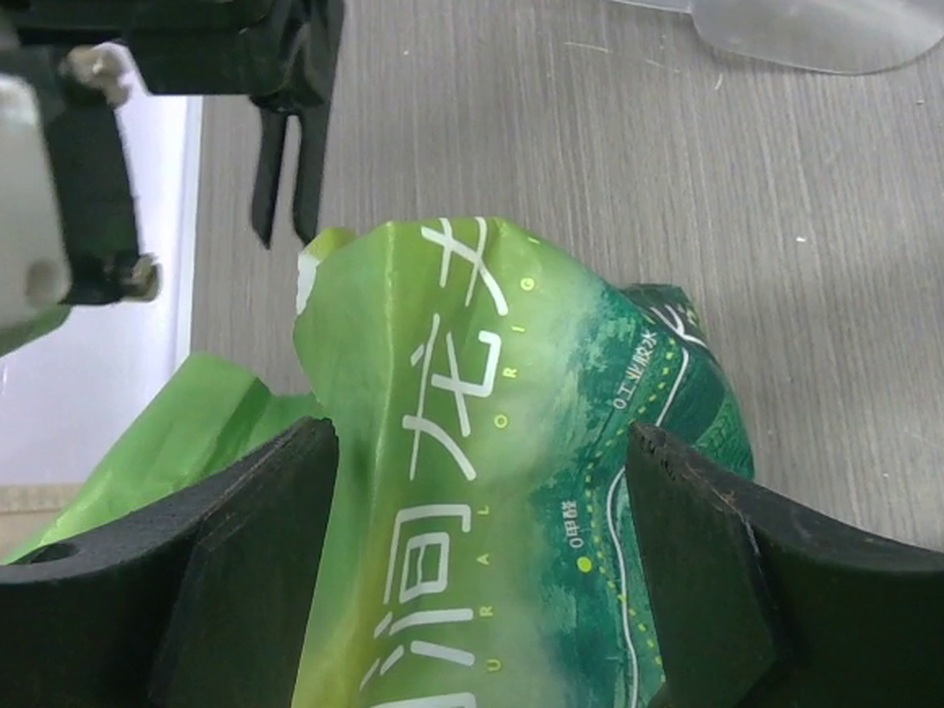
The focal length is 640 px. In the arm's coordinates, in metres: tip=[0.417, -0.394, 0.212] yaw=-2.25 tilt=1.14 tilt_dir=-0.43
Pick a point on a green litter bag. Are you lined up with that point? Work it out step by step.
Green litter bag: pixel (480, 371)
Where the gripper would land, going straight down: (480, 438)
Offset right in the image ≈ -0.016 m
Offset up in the image ≈ 0.022 m
Image right, in the arm's axes = (cos(yaw), sin(yaw)) = (cos(-2.25), sin(-2.25)) = (-0.628, -0.778)
Image up, in the arm's axes = (-sin(yaw), cos(yaw)) = (0.778, -0.628)
Move = offset right × image right + offset up × image up = -0.016 × (-0.628, -0.778) + 0.022 × (0.778, -0.628) = (0.027, -0.001) m
Target = tip + move = (0.417, -0.394) + (0.027, -0.001) = (0.444, -0.395) m
Distance to move = √(0.027² + (-0.001)²) = 0.027 m
Lined up (within 0.02 m)? 0.027 ≥ 0.02, so no
